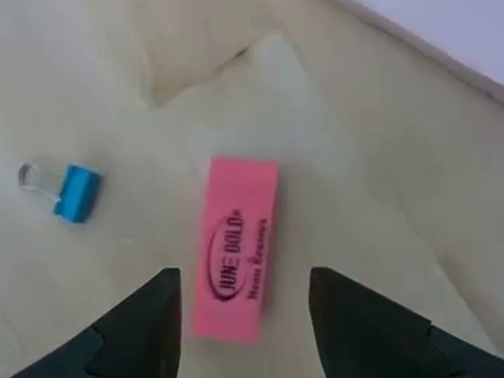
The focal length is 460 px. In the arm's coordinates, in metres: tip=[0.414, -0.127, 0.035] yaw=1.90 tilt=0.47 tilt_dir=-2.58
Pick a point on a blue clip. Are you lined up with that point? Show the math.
Blue clip: at (69, 193)
Going straight down, the gripper lands at: (249, 283)
Error right in the picture ≈ -0.053 m
Error up in the picture ≈ 0.027 m
Picture right, in the arm's axes = (cos(yaw), sin(yaw)) = (cos(1.90), sin(1.90)) = (-0.323, 0.946)
Picture up, in the arm's axes = (-sin(yaw), cos(yaw)) = (-0.946, -0.323)
Move = error right × picture right + error up × picture up = -0.053 × (-0.323, 0.946) + 0.027 × (-0.946, -0.323) = (-0.008, -0.059) m
Target = tip + move = (0.414, -0.127) + (-0.008, -0.059) = (0.406, -0.186) m
Length of the move = √((-0.008)² + (-0.059)²) = 0.060 m
Lined up (within 0.02 m)? 0.060 ≥ 0.02, so no
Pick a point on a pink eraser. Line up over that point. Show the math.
Pink eraser: at (235, 245)
Going straight down, the gripper lands at: (249, 283)
Error right in the picture ≈ -0.004 m
Error up in the picture ≈ 0.011 m
Picture right, in the arm's axes = (cos(yaw), sin(yaw)) = (cos(1.90), sin(1.90)) = (-0.323, 0.946)
Picture up, in the arm's axes = (-sin(yaw), cos(yaw)) = (-0.946, -0.323)
Move = error right × picture right + error up × picture up = -0.004 × (-0.323, 0.946) + 0.011 × (-0.946, -0.323) = (-0.009, -0.007) m
Target = tip + move = (0.414, -0.127) + (-0.009, -0.007) = (0.405, -0.134) m
Length of the move = √((-0.009)² + (-0.007)²) = 0.011 m
Lined up already (within 0.02 m)? 0.011 < 0.02, so yes
